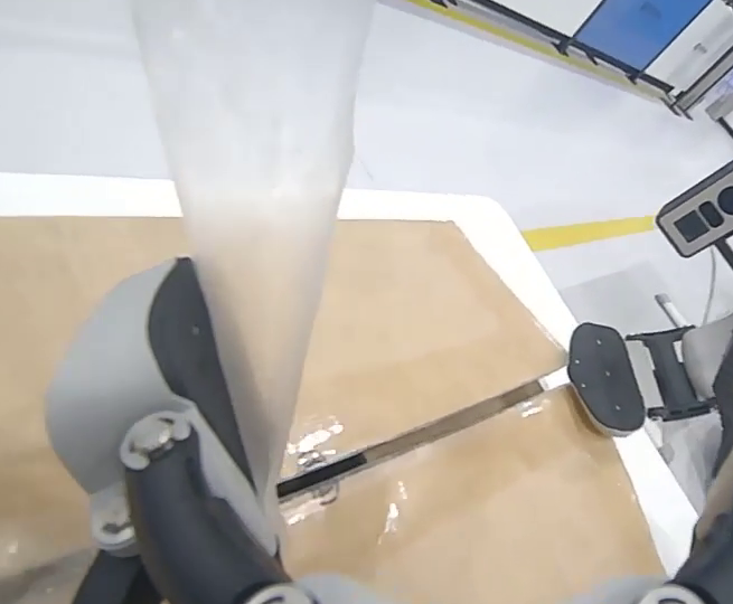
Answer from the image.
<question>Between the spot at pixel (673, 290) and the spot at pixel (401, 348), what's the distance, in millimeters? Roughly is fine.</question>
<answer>About 2514 millimetres</answer>
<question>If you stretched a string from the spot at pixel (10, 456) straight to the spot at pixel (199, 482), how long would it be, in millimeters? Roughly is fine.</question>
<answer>About 101 millimetres</answer>
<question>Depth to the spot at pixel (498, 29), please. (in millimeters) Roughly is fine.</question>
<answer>About 3146 millimetres</answer>
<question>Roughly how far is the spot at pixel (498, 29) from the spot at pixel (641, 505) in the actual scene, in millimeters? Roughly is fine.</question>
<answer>About 3472 millimetres</answer>
